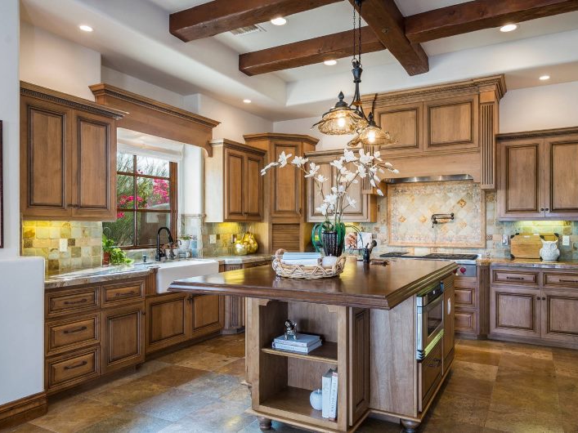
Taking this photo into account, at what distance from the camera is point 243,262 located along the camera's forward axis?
16.4 feet

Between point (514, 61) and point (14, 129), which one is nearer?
point (14, 129)

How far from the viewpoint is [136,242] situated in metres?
4.74

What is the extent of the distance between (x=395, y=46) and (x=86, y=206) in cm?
316

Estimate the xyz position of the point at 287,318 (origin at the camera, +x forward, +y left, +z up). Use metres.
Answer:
(2.81, 0.01, -0.67)

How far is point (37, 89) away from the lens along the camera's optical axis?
3.15 meters

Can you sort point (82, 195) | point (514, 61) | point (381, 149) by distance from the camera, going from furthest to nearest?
point (381, 149), point (514, 61), point (82, 195)

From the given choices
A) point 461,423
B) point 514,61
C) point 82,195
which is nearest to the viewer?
point 461,423

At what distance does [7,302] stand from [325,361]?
80.6 inches

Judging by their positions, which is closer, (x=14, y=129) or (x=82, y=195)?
(x=14, y=129)

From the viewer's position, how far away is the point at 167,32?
390cm

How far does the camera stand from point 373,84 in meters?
5.23

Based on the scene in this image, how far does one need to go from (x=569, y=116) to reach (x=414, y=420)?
4.04 m

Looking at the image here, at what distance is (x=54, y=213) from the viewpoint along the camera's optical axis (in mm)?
3317

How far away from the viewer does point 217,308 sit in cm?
486

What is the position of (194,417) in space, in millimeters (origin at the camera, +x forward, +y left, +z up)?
(2836, 626, -1333)

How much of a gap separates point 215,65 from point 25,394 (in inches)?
132

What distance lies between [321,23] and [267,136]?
6.54 feet

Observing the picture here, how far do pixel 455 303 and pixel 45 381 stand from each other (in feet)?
13.0

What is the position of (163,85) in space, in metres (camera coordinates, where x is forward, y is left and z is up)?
(4.89, 1.42, 1.50)

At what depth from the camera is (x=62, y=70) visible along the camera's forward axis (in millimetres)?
3730

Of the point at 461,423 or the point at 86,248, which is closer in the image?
the point at 461,423

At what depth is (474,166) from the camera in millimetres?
4759
